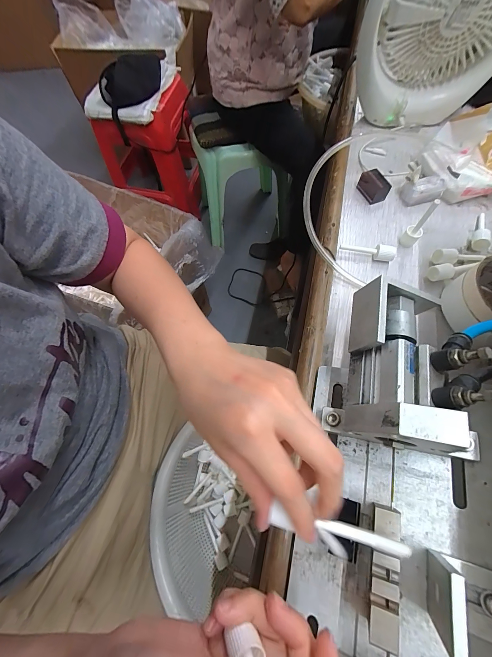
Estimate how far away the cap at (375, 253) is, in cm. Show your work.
Endpoints: (339, 248), (396, 255)
True size ≈ 7.2 cm
Apparent size = sqrt((396 - 339)^2 + (255 - 248)^2) = 57 px
Focal length ≈ 280 px
Distance from the camera = focal length * true size / apparent size = 280 * 7.2 / 57 = 35.4 cm
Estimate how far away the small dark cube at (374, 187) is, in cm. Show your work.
Endpoints: (362, 172), (384, 200)
True size ≈ 4.9 cm
Apparent size = sqrt((384 - 362)^2 + (200 - 172)^2) = 36 px
Distance from the camera = focal length * true size / apparent size = 280 * 4.9 / 36 = 38.1 cm
